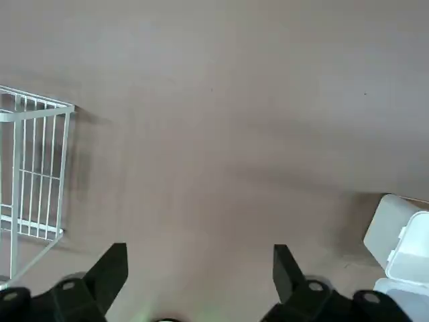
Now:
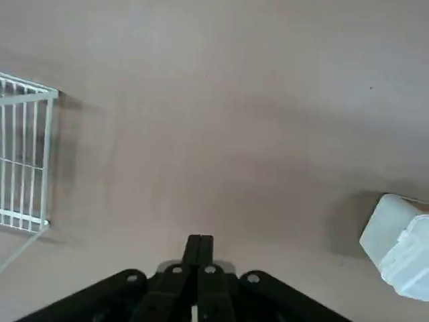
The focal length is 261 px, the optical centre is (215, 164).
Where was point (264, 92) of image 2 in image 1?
[265, 101]
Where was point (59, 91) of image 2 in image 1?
[76, 106]
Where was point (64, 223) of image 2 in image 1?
[79, 231]
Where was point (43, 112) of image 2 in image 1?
[61, 125]
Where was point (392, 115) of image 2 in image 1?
[387, 119]
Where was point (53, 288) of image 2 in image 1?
hidden
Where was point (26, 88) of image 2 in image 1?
[46, 104]
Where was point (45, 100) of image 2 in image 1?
[63, 115]
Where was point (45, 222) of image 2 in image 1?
[60, 230]
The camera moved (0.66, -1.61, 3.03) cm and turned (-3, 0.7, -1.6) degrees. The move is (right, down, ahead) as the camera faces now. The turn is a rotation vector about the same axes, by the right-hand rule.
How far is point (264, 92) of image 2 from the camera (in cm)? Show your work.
Match in image 1: (265, 101)
Lens distortion: small
With the camera's turn undone = (265, 101) rotated by (3, -0.7, 1.6) degrees = (264, 88)
Disparity in y = 88 - 92 = -4 px, too small to triangulate
Depth: about 47.8 cm
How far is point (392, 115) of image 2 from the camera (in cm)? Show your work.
Match in image 1: (387, 119)
Lens distortion: small
With the camera's turn undone = (387, 119) rotated by (3, -0.7, 1.6) degrees = (386, 110)
Disparity in x = 386 - 392 = -6 px, too small to triangulate
Depth: about 48.6 cm
